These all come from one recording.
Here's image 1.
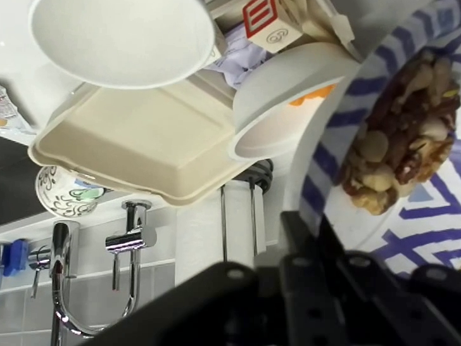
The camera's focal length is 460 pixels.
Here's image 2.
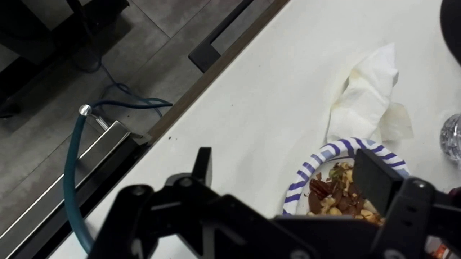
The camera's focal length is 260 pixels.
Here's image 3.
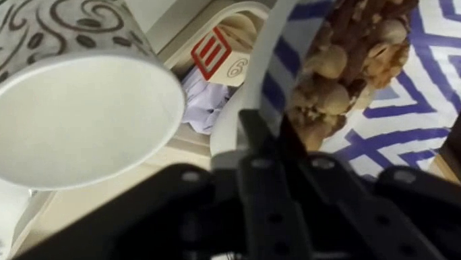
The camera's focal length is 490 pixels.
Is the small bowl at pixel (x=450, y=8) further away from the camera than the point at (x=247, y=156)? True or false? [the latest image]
true

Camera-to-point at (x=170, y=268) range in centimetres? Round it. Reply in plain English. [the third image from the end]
By my estimate, the point at (x=170, y=268) is 85 centimetres from the camera.

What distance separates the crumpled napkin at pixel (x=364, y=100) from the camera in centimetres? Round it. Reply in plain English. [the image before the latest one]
In camera coordinates, the crumpled napkin at pixel (x=364, y=100) has a depth of 26 centimetres.

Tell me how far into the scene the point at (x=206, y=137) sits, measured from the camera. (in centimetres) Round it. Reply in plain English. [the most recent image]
The point at (x=206, y=137) lies at roughly 43 centimetres from the camera.

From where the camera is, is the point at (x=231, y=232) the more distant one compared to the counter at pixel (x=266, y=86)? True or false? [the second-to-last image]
false

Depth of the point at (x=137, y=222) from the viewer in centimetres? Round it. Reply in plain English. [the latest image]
The distance from the camera to the point at (x=137, y=222) comes out to 10 centimetres.

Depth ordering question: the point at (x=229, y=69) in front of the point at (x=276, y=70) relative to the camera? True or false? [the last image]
false

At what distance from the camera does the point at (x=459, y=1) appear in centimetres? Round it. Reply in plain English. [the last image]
The image puts the point at (x=459, y=1) at a depth of 21 centimetres.

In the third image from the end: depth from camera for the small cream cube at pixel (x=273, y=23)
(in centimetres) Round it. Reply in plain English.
From where the picture was taken, the small cream cube at pixel (x=273, y=23) is about 33 centimetres away.

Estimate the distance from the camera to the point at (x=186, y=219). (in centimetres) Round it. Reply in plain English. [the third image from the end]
The image puts the point at (x=186, y=219) at a depth of 65 centimetres.

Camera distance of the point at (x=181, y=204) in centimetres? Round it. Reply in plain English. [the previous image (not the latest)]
The z-distance from the camera to the point at (x=181, y=204) is 11 centimetres.

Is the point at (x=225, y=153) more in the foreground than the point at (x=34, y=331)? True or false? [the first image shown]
true

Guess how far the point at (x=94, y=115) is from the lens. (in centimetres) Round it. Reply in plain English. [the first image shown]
From where the picture was taken, the point at (x=94, y=115) is about 48 centimetres away.

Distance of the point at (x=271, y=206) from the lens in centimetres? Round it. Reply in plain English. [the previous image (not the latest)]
Seen from the camera, the point at (x=271, y=206) lies at a depth of 25 centimetres.

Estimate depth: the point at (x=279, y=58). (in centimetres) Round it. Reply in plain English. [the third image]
The point at (x=279, y=58) is at a depth of 15 centimetres.

